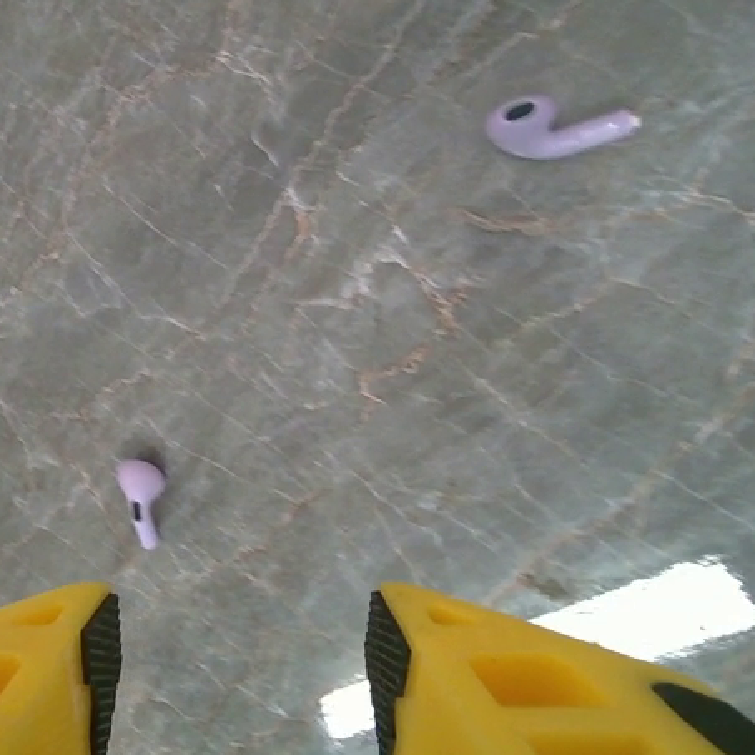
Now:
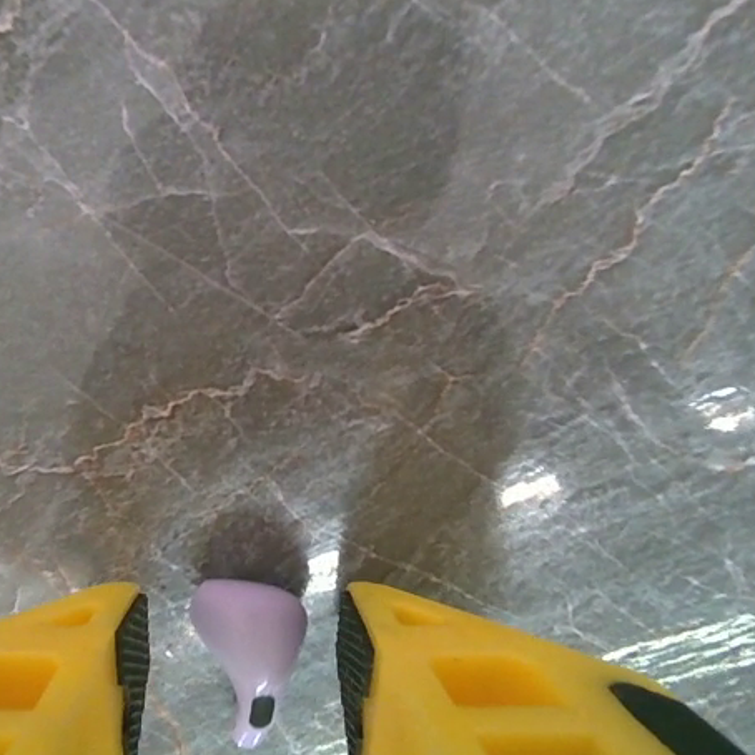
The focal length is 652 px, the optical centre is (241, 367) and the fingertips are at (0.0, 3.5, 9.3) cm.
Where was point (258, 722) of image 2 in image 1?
[136, 517]
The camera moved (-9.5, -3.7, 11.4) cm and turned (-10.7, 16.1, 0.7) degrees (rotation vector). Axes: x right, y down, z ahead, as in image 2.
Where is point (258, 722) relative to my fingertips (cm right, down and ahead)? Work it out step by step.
Match in image 1: (136, 517)
Lens distortion: small
Without the rotation = (136, 517) rotated by (10.7, -16.1, -0.7) degrees = (-60, 402)
Parallax in y = 402 - 722 = -320 px
Pixels from centre = 402 - 367 = 35 px
Depth = (focal length * move down - pixels from centre * move ahead) / parallax = (652 * (-3.7) - 35 * 11.4) / (-320) = (-2412.4 - 399) / (-320) = -2811.4 / (-320) = 8.8 cm
Right of the camera = (x - centre x) * depth / focal length = (258 - 241) * 8.8 / 652 = 0.2 cm
Down from the camera = (y - centre y) * depth / focal length = (722 - 367) * 8.8 / 652 = 4.8 cm
Offset = (right, down, depth) - fingertips = (0.2, 4.8, 8.8) - (0.0, 3.5, 9.3) = (0.2, 1.3, -0.5) cm
Would the fingertips close on that exact spot? yes
